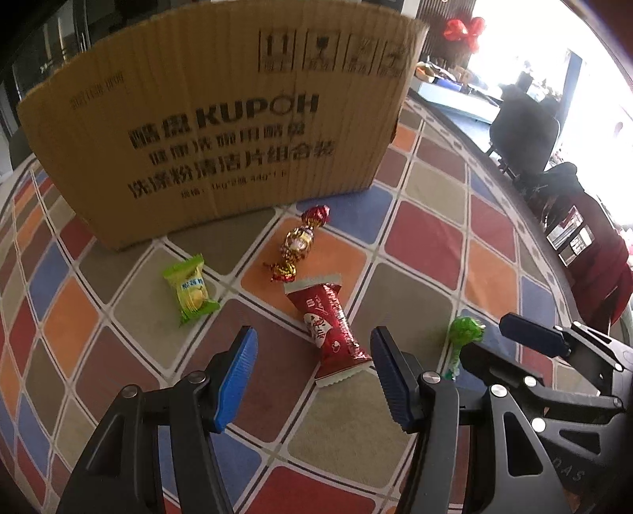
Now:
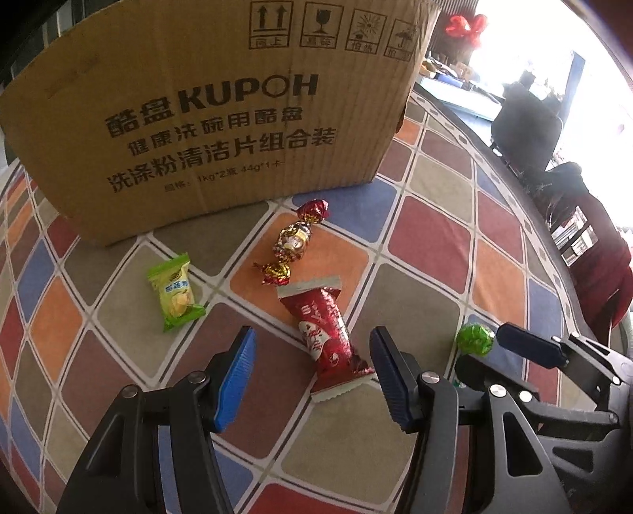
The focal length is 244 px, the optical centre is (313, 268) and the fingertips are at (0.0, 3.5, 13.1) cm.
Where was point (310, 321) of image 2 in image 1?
[314, 313]
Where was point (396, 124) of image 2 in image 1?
[390, 135]
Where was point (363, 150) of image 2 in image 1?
[360, 160]
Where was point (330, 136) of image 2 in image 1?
[330, 148]
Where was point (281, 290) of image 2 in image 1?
[287, 286]
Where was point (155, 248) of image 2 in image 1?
[170, 250]
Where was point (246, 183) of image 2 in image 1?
[255, 191]
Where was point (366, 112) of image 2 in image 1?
[362, 126]
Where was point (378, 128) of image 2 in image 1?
[374, 140]
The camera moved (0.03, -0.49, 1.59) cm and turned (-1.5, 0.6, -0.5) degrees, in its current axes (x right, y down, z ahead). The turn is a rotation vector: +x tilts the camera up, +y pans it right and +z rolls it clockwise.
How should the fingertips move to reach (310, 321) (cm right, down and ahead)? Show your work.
In image 1: (314, 313)
Lens distortion: small
With the camera's turn undone = (314, 313) rotated by (1.5, -0.6, 0.5) degrees = (311, 306)
Disparity in y = 306 − 321 = -15 px
Pixels from centre = 306 − 268 = 38 px
Depth = (focal length × move down − pixels from centre × move ahead) / disparity = (244 × (-0.49) − 38 × 1.59) / (-15) = (-119.56 − 60.42) / (-15) = -179.98 / (-15) = 12.0 cm
Right of the camera = (x − centre x) × depth / focal length = (310 − 313) × 12.0 / 244 = -0.1 cm
Down from the camera = (y − centre y) × depth / focal length = (321 − 268) × 12.0 / 244 = 2.6 cm
Offset = (right, down, depth) − fingertips = (-0.1, 2.6, 12.0) − (0.0, 3.5, 13.1) = (-0.1, -0.9, -1.1) cm
Is that point where the fingertips would close? maybe
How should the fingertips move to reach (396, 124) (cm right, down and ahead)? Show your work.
In image 1: (390, 135)
Lens distortion: too large to triangulate
Estimated depth ≈ 12.8 cm
Right of the camera ≈ 5.3 cm
Down from the camera ≈ -9.1 cm
Offset = (right, down, depth) − fingertips = (5.3, -9.1, 12.8) − (0.0, 3.5, 13.1) = (5.3, -12.6, -0.3) cm
Is that point where the fingertips would close? no
